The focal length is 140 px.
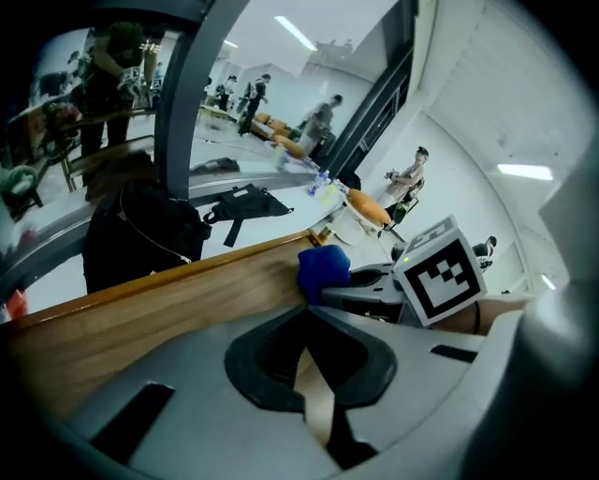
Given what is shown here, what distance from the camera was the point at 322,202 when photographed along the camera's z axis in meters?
1.21

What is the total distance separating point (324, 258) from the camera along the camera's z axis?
20.0 centimetres

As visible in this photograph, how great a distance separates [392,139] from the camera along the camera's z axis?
184.1cm

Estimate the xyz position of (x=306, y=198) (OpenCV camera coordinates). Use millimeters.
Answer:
(28, -326, 1127)

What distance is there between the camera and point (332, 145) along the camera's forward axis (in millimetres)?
1523

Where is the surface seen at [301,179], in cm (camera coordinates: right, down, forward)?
(-1.1, -53.6, 123.6)

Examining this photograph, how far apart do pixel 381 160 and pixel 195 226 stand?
2732mm

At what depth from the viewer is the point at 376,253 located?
2.01 meters

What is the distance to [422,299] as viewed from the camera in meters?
0.09

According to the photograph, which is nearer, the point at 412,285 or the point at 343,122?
the point at 412,285

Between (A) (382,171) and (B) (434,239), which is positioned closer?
(B) (434,239)

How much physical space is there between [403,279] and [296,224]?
758 millimetres

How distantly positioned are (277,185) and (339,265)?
3.029ft

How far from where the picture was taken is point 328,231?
0.916 ft

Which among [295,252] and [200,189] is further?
[200,189]

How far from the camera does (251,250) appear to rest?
196 mm

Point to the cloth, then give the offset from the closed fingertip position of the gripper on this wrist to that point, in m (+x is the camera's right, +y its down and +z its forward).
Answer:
(322, 270), offset (0.019, -0.008, 0.086)

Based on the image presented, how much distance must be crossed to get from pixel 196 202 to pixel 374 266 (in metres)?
0.67
